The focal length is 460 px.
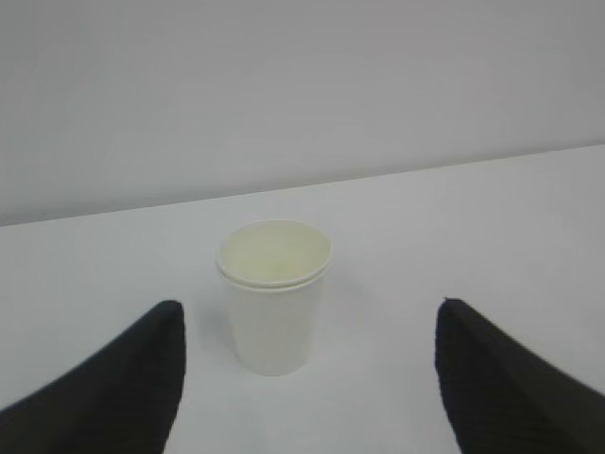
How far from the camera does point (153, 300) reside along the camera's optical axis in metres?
0.378

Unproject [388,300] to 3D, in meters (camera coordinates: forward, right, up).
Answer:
(0.382, 0.071, -0.073)

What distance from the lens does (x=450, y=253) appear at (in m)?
0.439

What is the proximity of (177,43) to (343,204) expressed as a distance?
9.35 inches

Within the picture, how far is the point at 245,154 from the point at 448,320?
0.454 meters

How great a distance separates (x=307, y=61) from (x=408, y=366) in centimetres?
33.0

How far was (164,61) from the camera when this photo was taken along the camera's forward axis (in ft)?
1.506

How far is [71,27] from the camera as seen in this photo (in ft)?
1.378

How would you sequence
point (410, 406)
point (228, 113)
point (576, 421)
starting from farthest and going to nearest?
point (228, 113)
point (410, 406)
point (576, 421)

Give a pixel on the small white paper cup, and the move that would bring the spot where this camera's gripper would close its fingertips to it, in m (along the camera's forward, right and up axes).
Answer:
(275,294), offset (0.146, -0.018, -0.016)

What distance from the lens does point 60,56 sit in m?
0.431

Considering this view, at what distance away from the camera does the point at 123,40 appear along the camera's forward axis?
0.438 metres

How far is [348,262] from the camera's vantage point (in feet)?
1.396

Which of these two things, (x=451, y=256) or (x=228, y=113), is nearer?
(x=451, y=256)

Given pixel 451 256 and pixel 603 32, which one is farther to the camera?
pixel 603 32

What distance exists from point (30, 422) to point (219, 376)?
258mm

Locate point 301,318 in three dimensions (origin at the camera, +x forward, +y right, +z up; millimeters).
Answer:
(288, -1, -66)

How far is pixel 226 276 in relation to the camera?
0.274m
